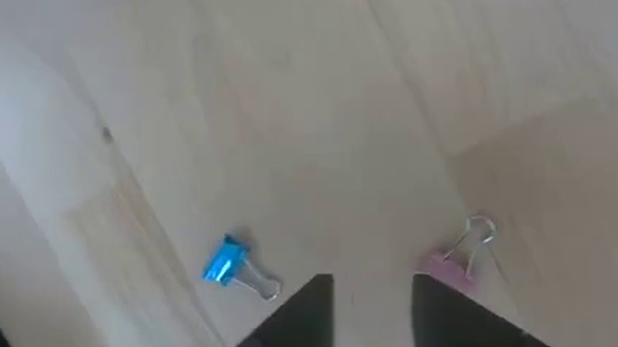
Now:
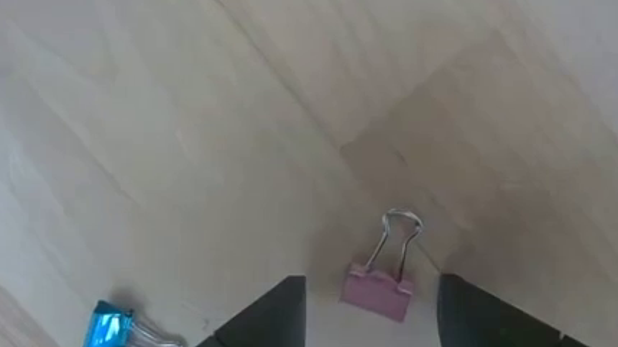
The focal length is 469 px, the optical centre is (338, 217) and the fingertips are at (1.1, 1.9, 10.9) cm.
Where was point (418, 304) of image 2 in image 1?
[476, 291]
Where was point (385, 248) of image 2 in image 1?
[462, 244]
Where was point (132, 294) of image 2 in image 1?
[250, 235]
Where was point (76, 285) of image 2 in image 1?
[208, 218]
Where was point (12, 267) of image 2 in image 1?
[164, 196]
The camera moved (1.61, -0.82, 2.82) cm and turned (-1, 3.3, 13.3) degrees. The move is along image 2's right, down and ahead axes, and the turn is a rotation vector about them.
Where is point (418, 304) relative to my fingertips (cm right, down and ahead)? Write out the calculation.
Same point in image 1: (476, 291)
Lens distortion: small
Without the rotation = (476, 291) rotated by (1, -3.3, -13.3) degrees = (459, 252)
Shift in y = 252 - 304 = -52 px
Pixels from centre = 252 - 217 = 35 px
Depth = (focal length * move down - pixels from centre * move ahead) / shift = (469 * (-0.82) - 35 * 2.82) / (-52) = (-384.58 - 98.7) / (-52) = -483.28 / (-52) = 9.3 cm
Right of the camera = (x - centre x) * depth / focal length = (418 - 338) * 9.3 / 469 = 1.6 cm
Down from the camera = (y - centre y) * depth / focal length = (304 - 217) * 9.3 / 469 = 1.7 cm
From the fingertips = (right, down, depth) - fingertips = (1.6, 1.7, 9.3) - (1.1, 1.9, 10.9) = (0.5, -0.2, -1.6) cm
Would the fingertips close on that exact spot? yes
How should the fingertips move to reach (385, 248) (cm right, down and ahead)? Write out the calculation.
Same point in image 1: (462, 244)
Lens distortion: small
Without the rotation = (462, 244) rotated by (1, -3.3, -13.3) degrees = (436, 210)
Shift in x = 436 - 385 = 51 px
Pixels from centre = 436 - 338 = 98 px
Depth = (focal length * move right - pixels from centre * move ahead) / shift = (469 * 1.61 - 98 * 2.82) / 51 = (755.09 - 276.36) / 51 = 478.73 / 51 = 9.4 cm
Right of the camera = (x - centre x) * depth / focal length = (385 - 338) * 9.4 / 469 = 0.9 cm
Down from the camera = (y - centre y) * depth / focal length = (248 - 217) * 9.4 / 469 = 0.6 cm
From the fingertips = (right, down, depth) - fingertips = (0.9, 0.6, 9.4) - (1.1, 1.9, 10.9) = (-0.2, -1.3, -1.5) cm
Would the fingertips close on that exact spot? maybe
